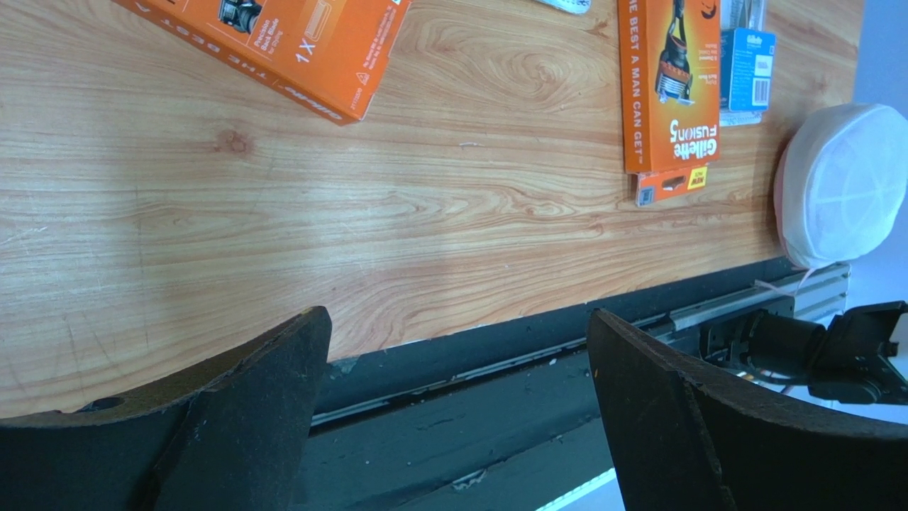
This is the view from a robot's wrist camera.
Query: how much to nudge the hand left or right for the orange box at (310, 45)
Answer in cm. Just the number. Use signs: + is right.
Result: -6.6
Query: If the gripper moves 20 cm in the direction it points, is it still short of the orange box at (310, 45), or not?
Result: nope
